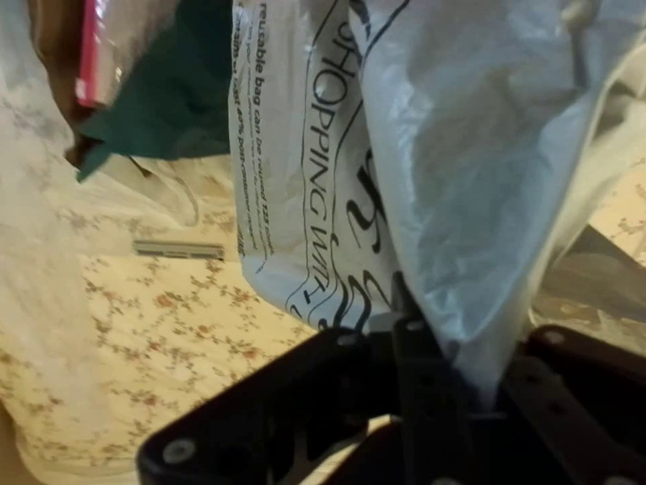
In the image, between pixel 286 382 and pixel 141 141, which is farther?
pixel 141 141

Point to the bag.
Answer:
[482,149]

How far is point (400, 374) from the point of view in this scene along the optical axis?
9.9 cm

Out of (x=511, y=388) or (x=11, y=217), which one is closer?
(x=511, y=388)

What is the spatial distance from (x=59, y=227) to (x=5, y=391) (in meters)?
0.453

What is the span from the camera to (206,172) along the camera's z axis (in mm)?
668

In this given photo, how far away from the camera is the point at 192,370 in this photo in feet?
3.612

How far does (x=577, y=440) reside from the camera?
0.078 m

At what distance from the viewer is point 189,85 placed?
41.0 centimetres

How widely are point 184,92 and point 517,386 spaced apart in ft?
1.261

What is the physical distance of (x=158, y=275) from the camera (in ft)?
3.084

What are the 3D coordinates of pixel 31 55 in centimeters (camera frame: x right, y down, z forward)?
(-43.3, -27.7, 74.3)

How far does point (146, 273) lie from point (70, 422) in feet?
1.700

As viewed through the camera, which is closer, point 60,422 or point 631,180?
point 631,180

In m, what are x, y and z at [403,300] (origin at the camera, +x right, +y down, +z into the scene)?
(0.023, 0.017, 0.143)

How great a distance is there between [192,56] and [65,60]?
136 millimetres

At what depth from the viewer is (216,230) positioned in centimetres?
70.3

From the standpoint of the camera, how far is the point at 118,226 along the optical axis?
88.5cm
